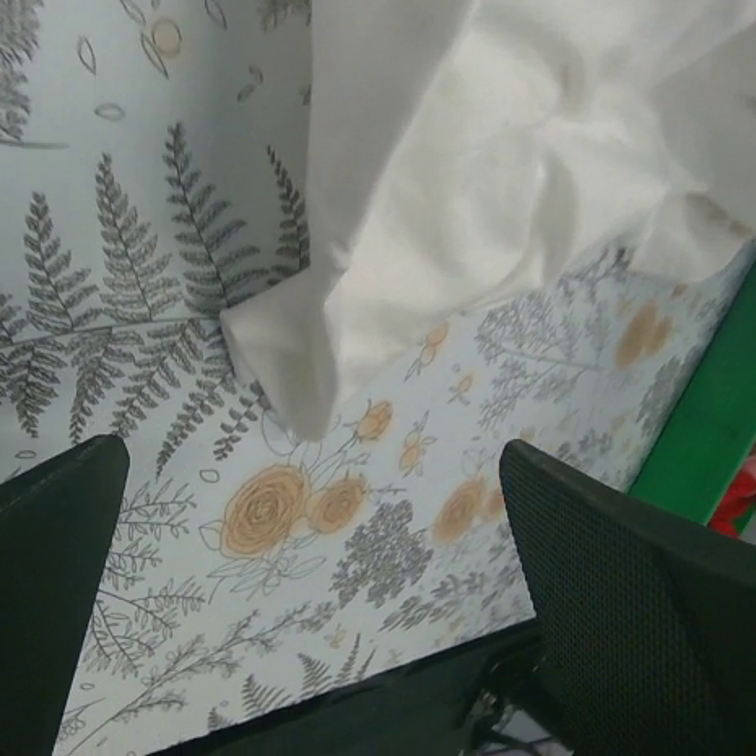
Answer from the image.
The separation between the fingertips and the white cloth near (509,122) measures 4.1 inches.
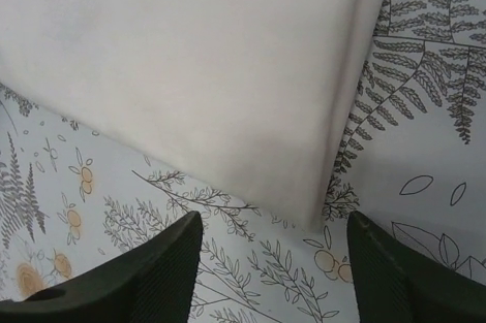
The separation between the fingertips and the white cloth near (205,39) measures 2.9 inches.
